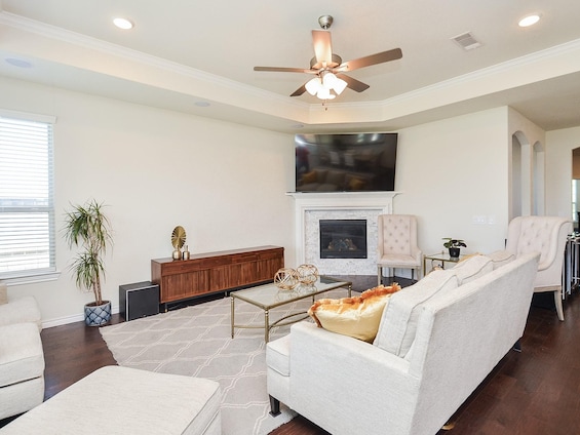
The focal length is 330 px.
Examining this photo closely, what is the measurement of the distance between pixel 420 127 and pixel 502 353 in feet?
13.6

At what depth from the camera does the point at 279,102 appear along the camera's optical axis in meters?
5.07

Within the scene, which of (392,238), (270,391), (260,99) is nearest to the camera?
(270,391)

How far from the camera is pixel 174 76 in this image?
3953 mm

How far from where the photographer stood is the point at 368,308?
175cm

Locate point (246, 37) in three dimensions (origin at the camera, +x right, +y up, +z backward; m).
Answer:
(-0.43, 1.82, -3.33)

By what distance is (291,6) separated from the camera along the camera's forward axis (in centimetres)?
281

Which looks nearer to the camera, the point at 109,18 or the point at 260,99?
the point at 109,18

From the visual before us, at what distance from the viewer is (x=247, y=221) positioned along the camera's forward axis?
5666 millimetres

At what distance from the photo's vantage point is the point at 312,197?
6239 millimetres

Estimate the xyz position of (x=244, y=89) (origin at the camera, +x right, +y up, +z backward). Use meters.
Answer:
(-0.63, 1.79, -4.61)

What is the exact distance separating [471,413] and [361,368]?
44.4 inches

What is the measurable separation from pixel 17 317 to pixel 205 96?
120 inches

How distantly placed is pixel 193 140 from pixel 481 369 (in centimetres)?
447

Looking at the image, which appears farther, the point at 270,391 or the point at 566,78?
the point at 566,78

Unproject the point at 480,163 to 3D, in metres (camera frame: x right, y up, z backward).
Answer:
(2.88, 0.81, -4.90)

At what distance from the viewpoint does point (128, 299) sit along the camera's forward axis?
3943 mm

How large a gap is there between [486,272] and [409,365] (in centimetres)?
116

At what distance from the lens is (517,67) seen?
3.86 m

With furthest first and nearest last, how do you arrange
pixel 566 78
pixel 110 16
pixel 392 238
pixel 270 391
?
pixel 392 238, pixel 566 78, pixel 110 16, pixel 270 391

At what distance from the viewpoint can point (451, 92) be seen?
4.48 metres

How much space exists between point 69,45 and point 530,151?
22.1ft
